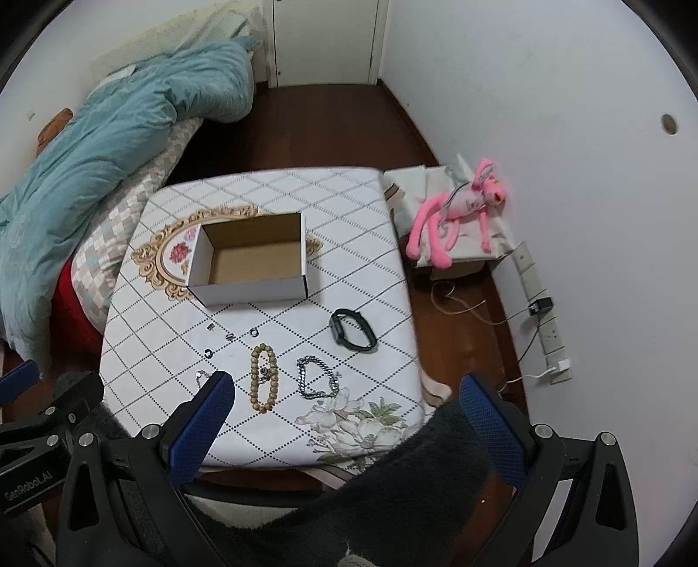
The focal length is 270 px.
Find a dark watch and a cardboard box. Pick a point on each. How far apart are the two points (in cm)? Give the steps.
Dark watch: pixel (335, 322), depth ≈ 36.8 cm
Cardboard box: pixel (245, 261), depth ≈ 43.6 cm
Difference in the image plane ≈ 18.4 cm
Depth difference = 43.6 - 36.8 = 6.8 cm
Straight-line distance = √(difference in the image plane² + depth difference²) = √(18.4² + 6.8²) = 19.6 cm
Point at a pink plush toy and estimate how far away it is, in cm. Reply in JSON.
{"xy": [488, 192], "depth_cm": 72.0}
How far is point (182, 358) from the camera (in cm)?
35.5
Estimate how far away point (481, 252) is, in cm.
78.7
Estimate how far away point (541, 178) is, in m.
0.547
